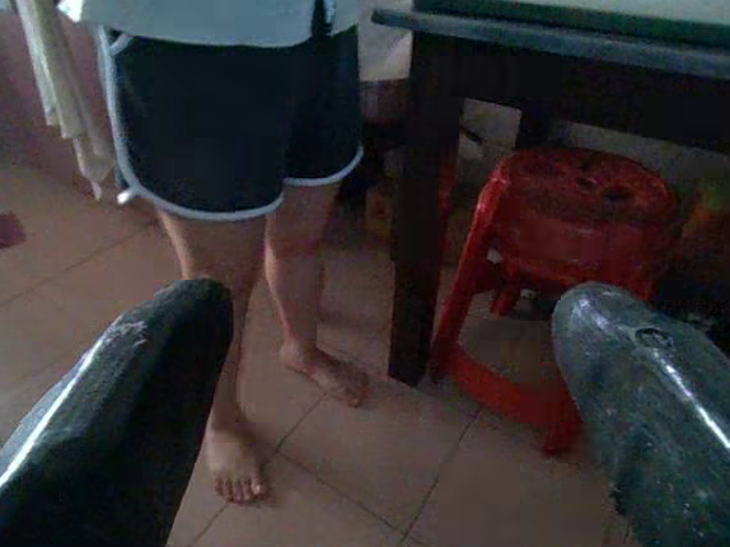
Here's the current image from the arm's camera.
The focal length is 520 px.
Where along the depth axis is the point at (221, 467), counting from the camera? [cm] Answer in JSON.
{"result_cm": 86.0}

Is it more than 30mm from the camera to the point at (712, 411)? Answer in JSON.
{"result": true}

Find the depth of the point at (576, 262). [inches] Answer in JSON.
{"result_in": 28.7}

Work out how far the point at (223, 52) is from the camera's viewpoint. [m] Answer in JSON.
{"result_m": 0.480}

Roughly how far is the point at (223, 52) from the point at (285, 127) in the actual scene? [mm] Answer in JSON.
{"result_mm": 110}

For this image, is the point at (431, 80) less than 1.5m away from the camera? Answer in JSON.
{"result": true}

